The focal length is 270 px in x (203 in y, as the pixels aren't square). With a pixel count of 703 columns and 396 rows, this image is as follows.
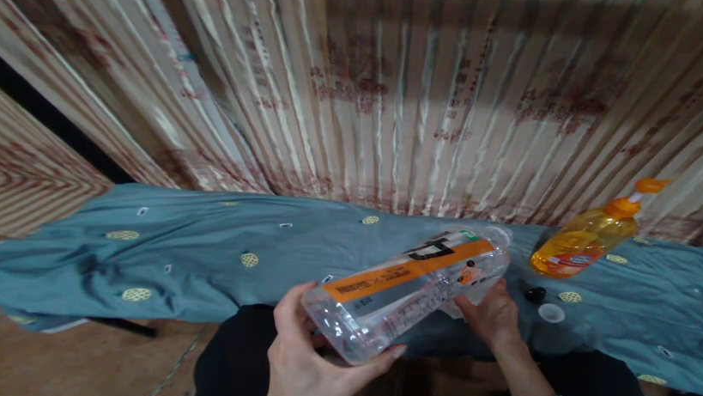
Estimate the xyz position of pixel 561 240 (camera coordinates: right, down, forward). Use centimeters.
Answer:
(35.3, 9.0, 38.9)

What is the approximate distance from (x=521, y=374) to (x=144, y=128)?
4.704ft

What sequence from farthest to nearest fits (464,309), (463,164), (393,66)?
(463,164) → (393,66) → (464,309)

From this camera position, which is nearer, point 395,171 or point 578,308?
point 578,308

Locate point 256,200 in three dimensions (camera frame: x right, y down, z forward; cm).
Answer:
(-20.1, 1.4, 69.2)

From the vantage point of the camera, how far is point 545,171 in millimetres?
791

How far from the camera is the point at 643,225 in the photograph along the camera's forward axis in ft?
2.687

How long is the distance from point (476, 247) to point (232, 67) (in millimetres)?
1022

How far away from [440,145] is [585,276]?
61.4 cm

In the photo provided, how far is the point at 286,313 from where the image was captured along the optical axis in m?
0.209

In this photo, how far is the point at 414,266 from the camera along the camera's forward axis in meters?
0.218

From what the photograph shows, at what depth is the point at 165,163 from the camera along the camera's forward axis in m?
1.321

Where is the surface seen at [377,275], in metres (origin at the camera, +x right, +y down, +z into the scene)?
(0.021, 0.083, 0.212)

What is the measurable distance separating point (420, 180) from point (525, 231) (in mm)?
475

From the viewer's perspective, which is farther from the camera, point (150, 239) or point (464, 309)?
point (150, 239)

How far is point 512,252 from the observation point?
506 millimetres

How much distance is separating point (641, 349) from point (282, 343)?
53.4cm

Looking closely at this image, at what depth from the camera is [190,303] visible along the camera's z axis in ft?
1.570

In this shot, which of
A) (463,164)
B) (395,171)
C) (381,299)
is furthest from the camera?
(395,171)

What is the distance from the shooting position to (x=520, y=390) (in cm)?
22.8

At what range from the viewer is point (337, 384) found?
0.582 feet

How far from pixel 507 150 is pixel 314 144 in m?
0.646

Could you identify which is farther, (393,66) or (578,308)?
(393,66)
